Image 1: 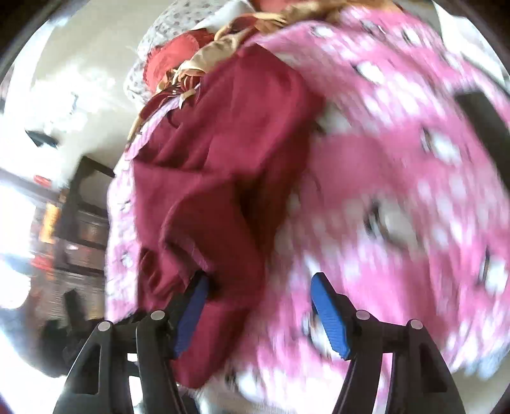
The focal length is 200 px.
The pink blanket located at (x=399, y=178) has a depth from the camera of 129 millimeters.
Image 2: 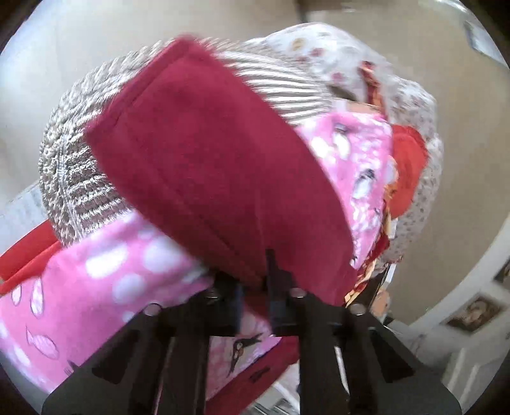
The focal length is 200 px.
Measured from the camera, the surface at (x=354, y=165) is 228 millimeters away.
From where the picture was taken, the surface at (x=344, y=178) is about 217 millimeters away.
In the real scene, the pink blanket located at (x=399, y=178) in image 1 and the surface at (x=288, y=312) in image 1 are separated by 148 millimeters, point to point.
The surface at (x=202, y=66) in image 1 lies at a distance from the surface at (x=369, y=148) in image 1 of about 379 millimeters.
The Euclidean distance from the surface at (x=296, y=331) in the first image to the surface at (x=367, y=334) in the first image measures 98 millimeters.
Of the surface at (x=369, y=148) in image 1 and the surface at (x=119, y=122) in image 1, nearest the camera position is the surface at (x=369, y=148) in image 1.
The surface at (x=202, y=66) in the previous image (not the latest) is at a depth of 306 millimeters.
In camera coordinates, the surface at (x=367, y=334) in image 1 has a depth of 60 millimeters.
